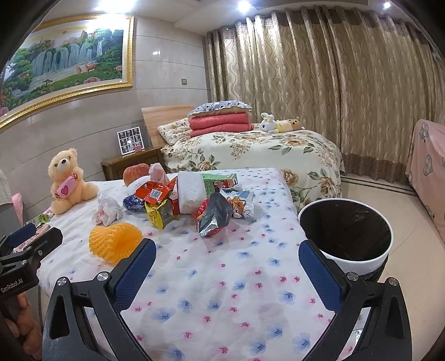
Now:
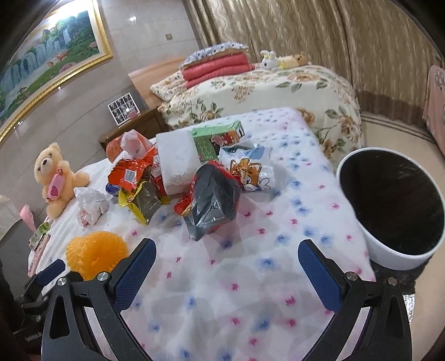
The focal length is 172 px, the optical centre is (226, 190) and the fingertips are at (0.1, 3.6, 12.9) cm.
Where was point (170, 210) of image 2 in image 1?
[180, 224]
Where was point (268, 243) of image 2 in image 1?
[245, 244]
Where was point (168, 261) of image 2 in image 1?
[177, 251]
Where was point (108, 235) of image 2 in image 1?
[133, 228]
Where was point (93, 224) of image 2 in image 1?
[107, 225]
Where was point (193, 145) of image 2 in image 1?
[203, 184]
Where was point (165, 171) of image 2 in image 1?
[183, 195]
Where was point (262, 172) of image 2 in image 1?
[246, 206]
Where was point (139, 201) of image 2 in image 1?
[159, 212]
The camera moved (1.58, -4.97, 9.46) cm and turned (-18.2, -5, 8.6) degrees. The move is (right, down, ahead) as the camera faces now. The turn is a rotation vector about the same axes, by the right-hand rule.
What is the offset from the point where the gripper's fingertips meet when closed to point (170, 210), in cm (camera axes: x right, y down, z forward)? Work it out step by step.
Same point in image 1: (180, 224)
Lens distortion: small
With the camera's turn undone = (180, 224) rotated by (18.2, 5, -8.6) degrees = (198, 174)
Shift in y = 174 - 210 = -36 px
Pixels from centre = 174 - 190 = -16 px
Depth = (focal length * move down - pixels from centre * move ahead) / shift = (172 * (-4.97) - (-16) * 9.46) / (-36) = (-854.84 - (-151.36)) / (-36) = -703.48 / (-36) = 19.5 cm
Right of the camera ≈ -6.6 cm
Down from the camera ≈ 2.4 cm
Offset = (right, down, depth) - fingertips = (-6.6, 2.4, 19.5) - (0.1, 3.6, 12.9) = (-6.7, -1.2, 6.6) cm
Between the fingers? no
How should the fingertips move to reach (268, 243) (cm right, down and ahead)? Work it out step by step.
Same point in image 1: (245, 244)
Lens distortion: small
With the camera's turn undone = (245, 244) rotated by (18.2, 5, -8.6) degrees = (263, 184)
Shift in y = 184 - 243 = -59 px
Pixels from centre = 184 - 190 = -6 px
Depth = (focal length * move down - pixels from centre * move ahead) / shift = (172 * (-4.97) - (-6) * 9.46) / (-59) = (-854.84 - (-56.76)) / (-59) = -798.08 / (-59) = 13.5 cm
Right of the camera ≈ 3.5 cm
Down from the camera ≈ 4.4 cm
Offset = (right, down, depth) - fingertips = (3.5, 4.4, 13.5) - (0.1, 3.6, 12.9) = (3.4, 0.8, 0.6) cm
Between the fingers? maybe
